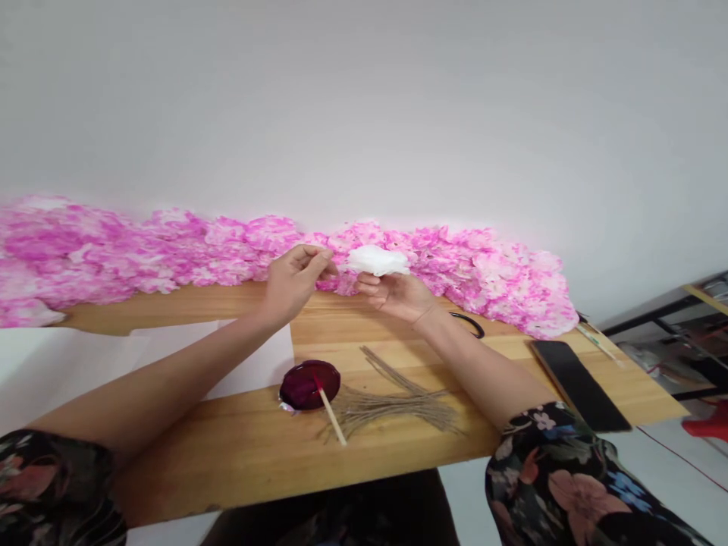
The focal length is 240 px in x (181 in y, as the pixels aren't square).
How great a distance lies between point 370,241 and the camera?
1.305 ft

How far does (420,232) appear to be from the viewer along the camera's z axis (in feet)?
1.307

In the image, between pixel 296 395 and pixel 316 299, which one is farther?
pixel 316 299

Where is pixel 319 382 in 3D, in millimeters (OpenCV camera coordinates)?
(-52, 170, 285)

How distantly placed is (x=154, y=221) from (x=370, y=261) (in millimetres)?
303

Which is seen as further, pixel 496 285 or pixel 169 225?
pixel 496 285

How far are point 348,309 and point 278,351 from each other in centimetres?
13.6

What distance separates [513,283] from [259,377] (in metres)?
0.447

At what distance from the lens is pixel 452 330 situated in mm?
307

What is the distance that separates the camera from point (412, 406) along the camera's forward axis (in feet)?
0.952

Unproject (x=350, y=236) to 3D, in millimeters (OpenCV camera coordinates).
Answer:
(-22, -81, 400)

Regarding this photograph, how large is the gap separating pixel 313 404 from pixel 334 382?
0.038 m

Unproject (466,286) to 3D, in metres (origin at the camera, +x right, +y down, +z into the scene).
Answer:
(0.203, 0.034, 0.459)

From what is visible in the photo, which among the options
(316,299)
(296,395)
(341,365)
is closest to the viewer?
(296,395)

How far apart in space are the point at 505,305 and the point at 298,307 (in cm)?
36.6

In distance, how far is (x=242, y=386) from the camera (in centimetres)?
29.4

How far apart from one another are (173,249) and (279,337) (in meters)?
0.226

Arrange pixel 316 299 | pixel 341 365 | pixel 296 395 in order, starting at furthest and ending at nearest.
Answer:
pixel 316 299, pixel 341 365, pixel 296 395

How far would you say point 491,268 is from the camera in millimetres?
407

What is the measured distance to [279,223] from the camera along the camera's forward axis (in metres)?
0.372

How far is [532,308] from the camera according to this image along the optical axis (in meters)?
0.419

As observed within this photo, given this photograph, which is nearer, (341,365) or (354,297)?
(341,365)

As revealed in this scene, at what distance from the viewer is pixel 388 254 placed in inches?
10.62
